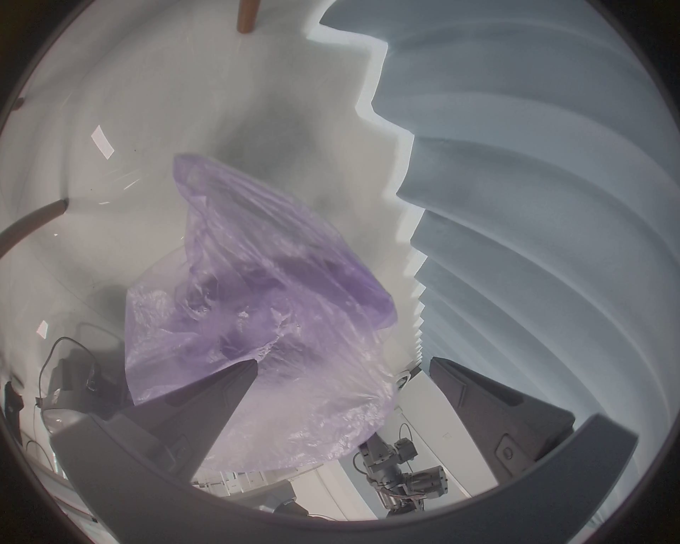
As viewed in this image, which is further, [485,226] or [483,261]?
[483,261]

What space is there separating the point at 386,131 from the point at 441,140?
0.386 feet

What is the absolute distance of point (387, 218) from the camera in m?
0.479

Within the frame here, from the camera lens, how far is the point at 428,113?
0.212 meters

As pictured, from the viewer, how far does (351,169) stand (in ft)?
1.143

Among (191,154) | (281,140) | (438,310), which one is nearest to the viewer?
(191,154)

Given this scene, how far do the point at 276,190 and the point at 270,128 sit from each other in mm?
108

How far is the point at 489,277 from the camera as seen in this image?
1.111ft

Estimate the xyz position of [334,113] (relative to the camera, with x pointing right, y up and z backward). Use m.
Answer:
(-0.011, 0.290, -0.265)

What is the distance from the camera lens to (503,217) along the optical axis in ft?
0.715

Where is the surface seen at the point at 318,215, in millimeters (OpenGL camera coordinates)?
(-44, 122, -375)

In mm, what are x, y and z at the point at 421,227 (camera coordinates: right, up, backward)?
(227, 129, -479)

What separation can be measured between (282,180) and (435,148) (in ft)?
0.989

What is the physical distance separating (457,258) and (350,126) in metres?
0.378

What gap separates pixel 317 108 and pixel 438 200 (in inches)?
10.85

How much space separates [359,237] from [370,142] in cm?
23.0

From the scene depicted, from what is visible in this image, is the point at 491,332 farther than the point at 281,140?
Yes

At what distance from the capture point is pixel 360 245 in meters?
0.488

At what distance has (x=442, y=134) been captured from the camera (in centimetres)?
26.4

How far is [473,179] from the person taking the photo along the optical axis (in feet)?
0.810

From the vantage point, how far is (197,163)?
20.6 cm

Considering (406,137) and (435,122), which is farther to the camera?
(406,137)

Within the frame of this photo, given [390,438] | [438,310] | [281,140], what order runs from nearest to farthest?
[281,140]
[438,310]
[390,438]
